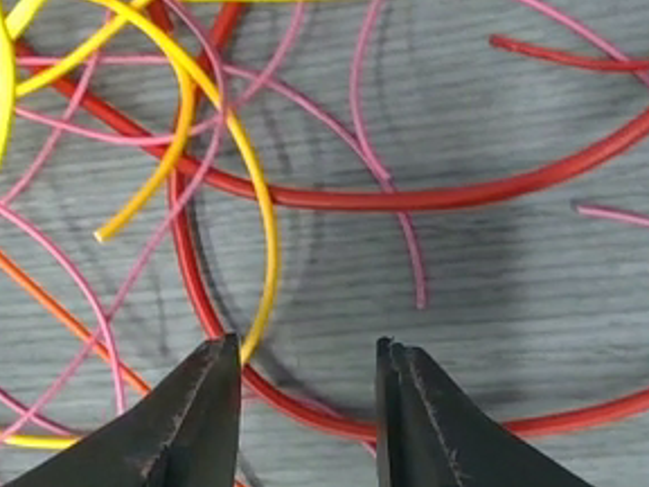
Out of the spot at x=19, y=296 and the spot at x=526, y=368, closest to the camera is the spot at x=526, y=368.
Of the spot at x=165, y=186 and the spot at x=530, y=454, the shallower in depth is the spot at x=530, y=454.
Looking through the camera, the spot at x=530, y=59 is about 0.145 m away.
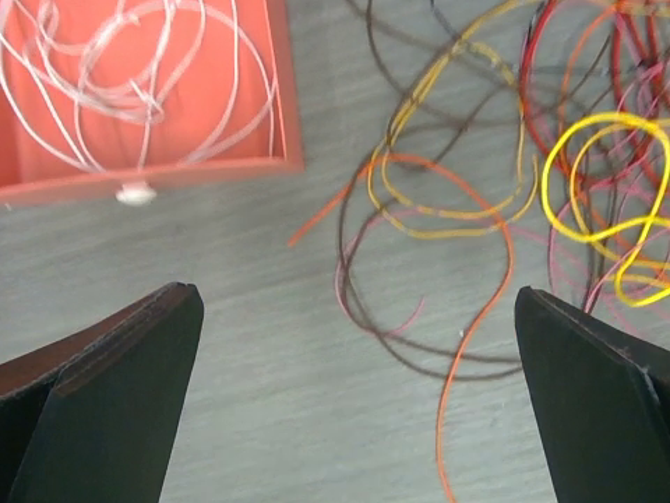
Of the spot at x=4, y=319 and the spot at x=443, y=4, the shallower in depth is the spot at x=443, y=4.
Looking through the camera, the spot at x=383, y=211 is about 0.327 m away.
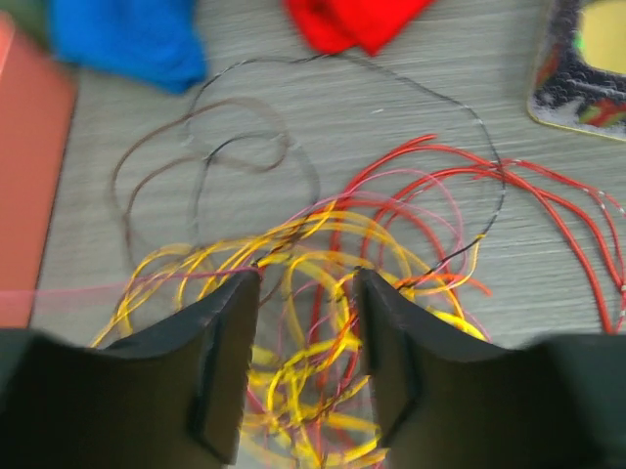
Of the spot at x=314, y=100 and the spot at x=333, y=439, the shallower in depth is the spot at x=333, y=439.
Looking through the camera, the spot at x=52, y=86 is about 0.254 m away.
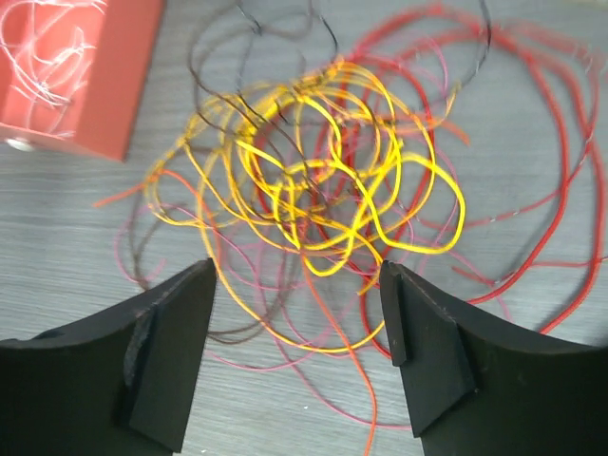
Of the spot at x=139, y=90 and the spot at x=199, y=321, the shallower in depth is the spot at x=199, y=321.
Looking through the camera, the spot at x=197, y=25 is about 0.344 m away.
